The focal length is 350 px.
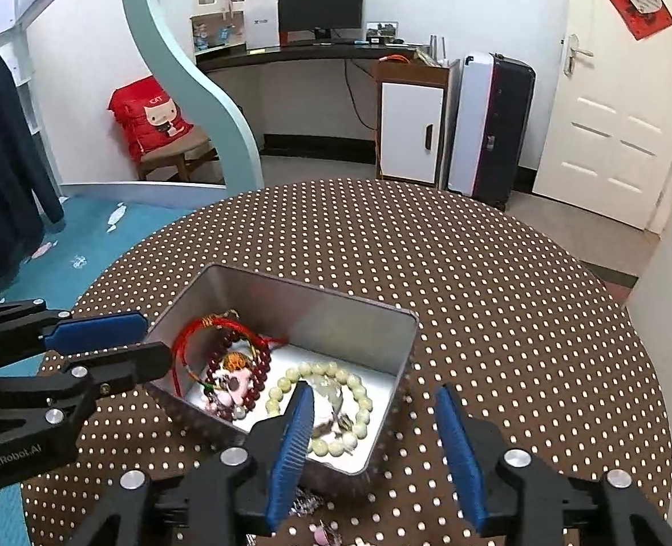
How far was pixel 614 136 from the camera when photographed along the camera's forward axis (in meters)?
1.394

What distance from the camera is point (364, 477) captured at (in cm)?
13.3

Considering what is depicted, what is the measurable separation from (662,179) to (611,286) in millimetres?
911

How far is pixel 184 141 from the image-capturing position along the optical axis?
1.599 m

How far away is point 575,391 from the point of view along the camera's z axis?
0.204 meters

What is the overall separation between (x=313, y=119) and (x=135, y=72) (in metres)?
1.228

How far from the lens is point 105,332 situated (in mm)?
157

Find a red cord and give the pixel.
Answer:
[191,336]

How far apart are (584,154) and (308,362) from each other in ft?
6.804

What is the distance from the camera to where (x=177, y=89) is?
713 millimetres

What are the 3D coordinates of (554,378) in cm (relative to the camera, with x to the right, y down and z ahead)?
(16.0, 7.6, 21.6)

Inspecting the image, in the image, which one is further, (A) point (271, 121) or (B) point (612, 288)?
(A) point (271, 121)

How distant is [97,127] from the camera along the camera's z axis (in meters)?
1.343

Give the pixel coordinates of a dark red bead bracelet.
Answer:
[254,375]

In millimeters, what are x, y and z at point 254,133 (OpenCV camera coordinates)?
(-603, -1014, 2374)

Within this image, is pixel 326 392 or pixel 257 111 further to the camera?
pixel 257 111

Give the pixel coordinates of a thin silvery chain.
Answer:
(310, 502)

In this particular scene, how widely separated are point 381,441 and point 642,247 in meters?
2.208

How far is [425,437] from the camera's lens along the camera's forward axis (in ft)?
0.644

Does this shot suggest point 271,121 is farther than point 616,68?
Yes
